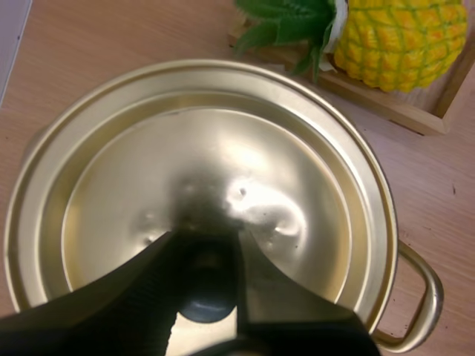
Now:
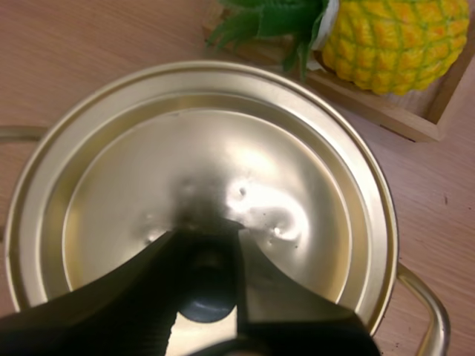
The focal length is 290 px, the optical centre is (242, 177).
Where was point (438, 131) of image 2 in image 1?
[443, 125]
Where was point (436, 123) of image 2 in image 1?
[441, 117]
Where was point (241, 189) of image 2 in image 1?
moved
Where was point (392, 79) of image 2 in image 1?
[397, 78]
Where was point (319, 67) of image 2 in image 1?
[331, 67]
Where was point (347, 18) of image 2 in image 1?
[354, 25]
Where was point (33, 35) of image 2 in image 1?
[83, 44]
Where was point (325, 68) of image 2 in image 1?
[336, 69]
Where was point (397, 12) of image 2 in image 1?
[399, 19]
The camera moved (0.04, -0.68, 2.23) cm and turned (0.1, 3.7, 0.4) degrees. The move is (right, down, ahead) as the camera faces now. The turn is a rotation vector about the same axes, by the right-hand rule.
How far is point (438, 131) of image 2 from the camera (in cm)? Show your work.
Match in image 1: (443, 125)
Lens distortion: small
Corrected for the turn = (443, 125) rotated by (-0.1, -3.7, -0.4) degrees = (416, 126)
Disparity in x = 416 − 438 = -22 px
Pixels from centre = 416 − 242 = 174 px
Depth = (focal length × move right − pixels from centre × move ahead) / disparity = (290 × 0.04 − 174 × 2.23) / (-22) = (11.6 − 388.02) / (-22) = -376.42 / (-22) = 17.1 cm
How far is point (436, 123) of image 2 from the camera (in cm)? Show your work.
Match in image 1: (441, 117)
Lens distortion: small
Corrected for the turn = (441, 117) rotated by (-0.1, -3.7, -0.4) degrees = (414, 119)
Disparity in x = 414 − 436 = -22 px
Pixels from centre = 414 − 242 = 172 px
Depth = (focal length × move right − pixels from centre × move ahead) / disparity = (290 × 0.04 − 172 × 2.23) / (-22) = (11.6 − 383.56) / (-22) = -371.96 / (-22) = 16.9 cm
